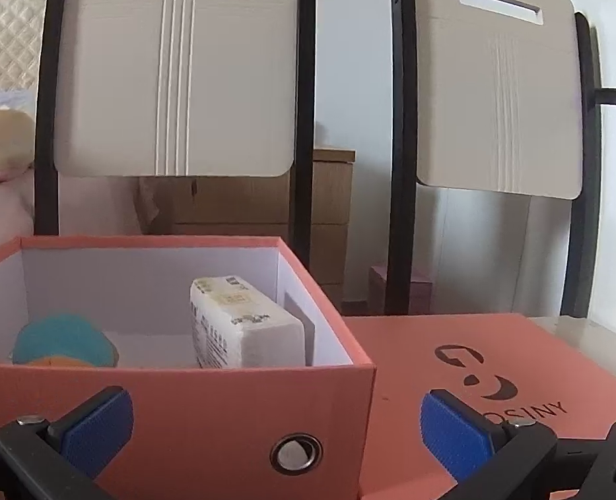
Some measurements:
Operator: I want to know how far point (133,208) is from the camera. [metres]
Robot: 1.047 metres
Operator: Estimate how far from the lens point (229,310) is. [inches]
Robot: 14.6 inches
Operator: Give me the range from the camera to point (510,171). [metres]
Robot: 0.627 metres
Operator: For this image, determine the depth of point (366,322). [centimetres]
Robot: 51.2 centimetres
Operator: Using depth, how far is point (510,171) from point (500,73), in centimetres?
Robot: 13.5 centimetres
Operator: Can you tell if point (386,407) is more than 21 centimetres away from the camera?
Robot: Yep
